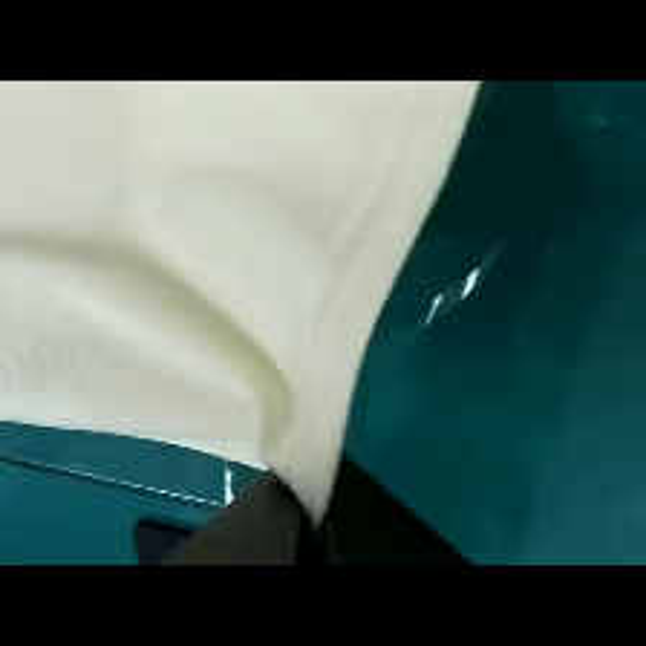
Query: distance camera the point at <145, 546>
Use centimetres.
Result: approximately 37.1 centimetres
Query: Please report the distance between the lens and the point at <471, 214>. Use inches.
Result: approximately 8.6 inches
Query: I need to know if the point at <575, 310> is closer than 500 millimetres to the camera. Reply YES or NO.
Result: YES
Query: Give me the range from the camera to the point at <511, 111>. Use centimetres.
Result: approximately 19.9 centimetres
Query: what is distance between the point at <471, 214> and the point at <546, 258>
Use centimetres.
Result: approximately 2.9 centimetres
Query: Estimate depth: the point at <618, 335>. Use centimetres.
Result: approximately 22.9 centimetres
